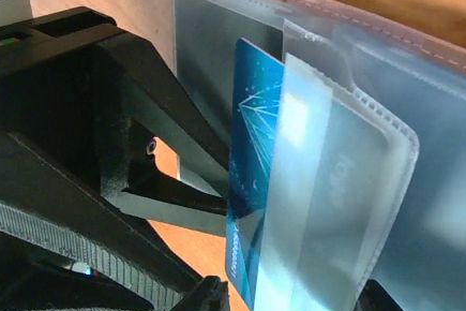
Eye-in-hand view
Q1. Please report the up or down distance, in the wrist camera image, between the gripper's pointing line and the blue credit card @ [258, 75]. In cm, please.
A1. 4.3 cm up

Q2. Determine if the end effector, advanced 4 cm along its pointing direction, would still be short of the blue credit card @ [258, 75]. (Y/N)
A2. N

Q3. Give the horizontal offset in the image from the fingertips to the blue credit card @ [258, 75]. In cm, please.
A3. 0.9 cm to the left

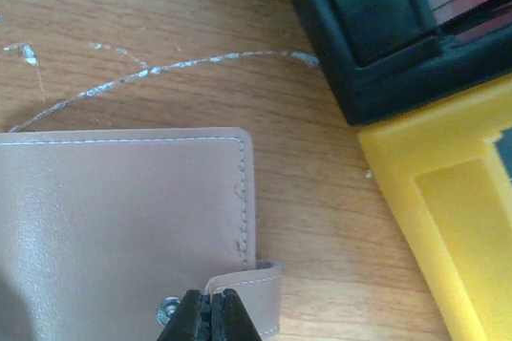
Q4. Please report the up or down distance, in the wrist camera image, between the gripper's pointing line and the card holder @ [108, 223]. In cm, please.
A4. 1.2 cm up

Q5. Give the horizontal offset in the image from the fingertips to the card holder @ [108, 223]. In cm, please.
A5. 3.1 cm to the left

